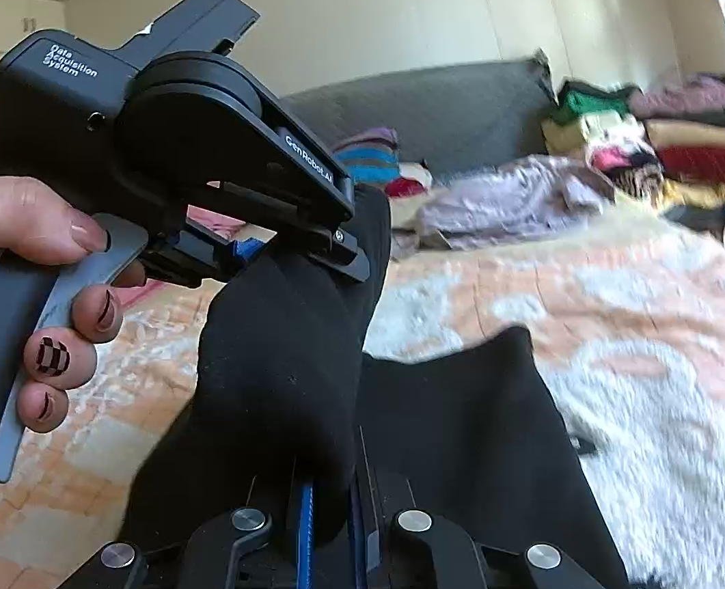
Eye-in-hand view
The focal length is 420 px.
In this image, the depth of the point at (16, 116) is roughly 73 millimeters.
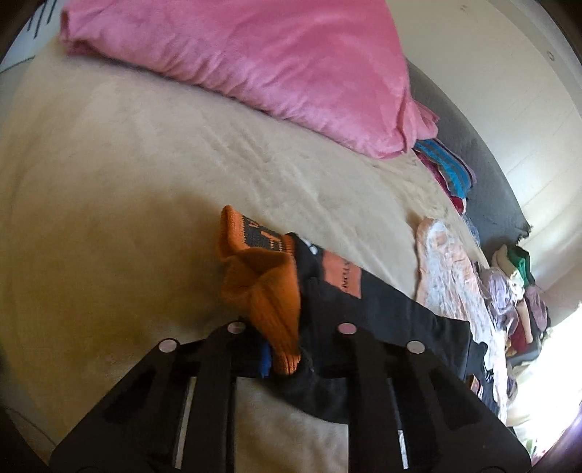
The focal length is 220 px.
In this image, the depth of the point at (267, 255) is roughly 102 millimeters.
